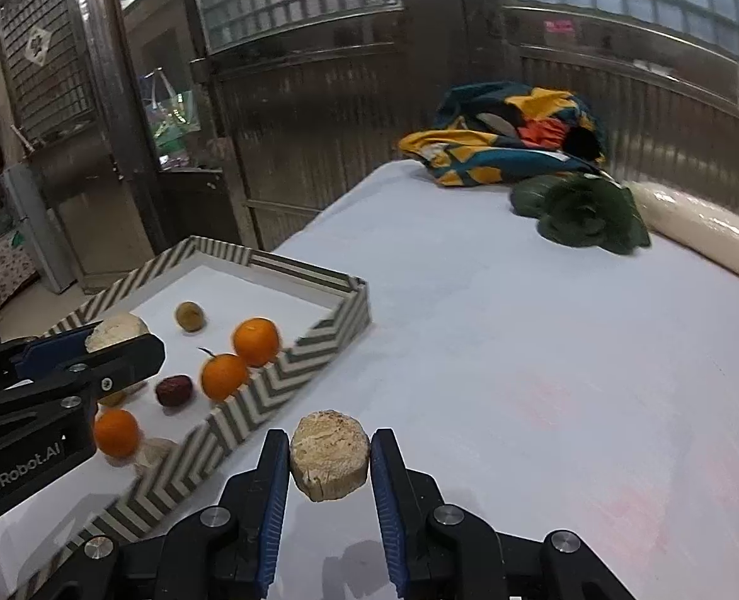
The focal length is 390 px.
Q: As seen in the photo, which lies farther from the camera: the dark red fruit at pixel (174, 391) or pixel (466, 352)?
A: Pixel (466, 352)
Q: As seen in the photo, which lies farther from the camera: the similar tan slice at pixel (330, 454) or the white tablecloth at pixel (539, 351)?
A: The white tablecloth
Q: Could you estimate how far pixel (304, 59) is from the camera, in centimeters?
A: Around 77.9 centimeters
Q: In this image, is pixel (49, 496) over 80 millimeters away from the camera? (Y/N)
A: Y
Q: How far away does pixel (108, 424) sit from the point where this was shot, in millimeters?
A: Around 189 millimeters
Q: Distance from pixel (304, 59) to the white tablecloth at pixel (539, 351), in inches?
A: Around 33.0 inches
